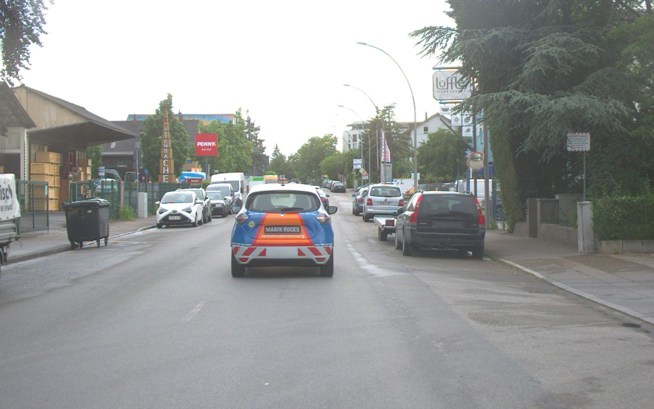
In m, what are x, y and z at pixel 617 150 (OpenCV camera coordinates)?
(6.66, -1.23, 26.92)

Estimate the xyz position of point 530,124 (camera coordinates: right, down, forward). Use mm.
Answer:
(4993, -1950, 28863)

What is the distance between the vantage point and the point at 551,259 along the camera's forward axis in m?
24.7

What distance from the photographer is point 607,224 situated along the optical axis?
965 inches

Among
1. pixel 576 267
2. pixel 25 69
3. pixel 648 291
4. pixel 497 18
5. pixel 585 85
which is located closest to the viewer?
pixel 648 291

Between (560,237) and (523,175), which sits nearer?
(560,237)

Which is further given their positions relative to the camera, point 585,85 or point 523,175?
point 523,175

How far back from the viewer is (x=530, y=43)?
92.8 feet

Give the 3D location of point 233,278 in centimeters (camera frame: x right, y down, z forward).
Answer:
(-158, 123, 1982)

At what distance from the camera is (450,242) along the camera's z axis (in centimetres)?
2531

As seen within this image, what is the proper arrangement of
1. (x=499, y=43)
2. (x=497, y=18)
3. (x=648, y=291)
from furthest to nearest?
(x=497, y=18)
(x=499, y=43)
(x=648, y=291)

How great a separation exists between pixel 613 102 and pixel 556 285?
6.42 meters

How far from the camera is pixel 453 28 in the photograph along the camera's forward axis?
2845 cm

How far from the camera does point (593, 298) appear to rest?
17.1m

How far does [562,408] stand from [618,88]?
1950 centimetres

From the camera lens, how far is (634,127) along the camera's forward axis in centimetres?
2709

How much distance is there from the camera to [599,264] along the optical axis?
22655mm

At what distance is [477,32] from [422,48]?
138 centimetres

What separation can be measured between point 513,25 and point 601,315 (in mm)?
18041

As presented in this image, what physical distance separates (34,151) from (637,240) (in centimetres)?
4643

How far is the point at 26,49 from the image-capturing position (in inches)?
936

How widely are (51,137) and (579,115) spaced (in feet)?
167
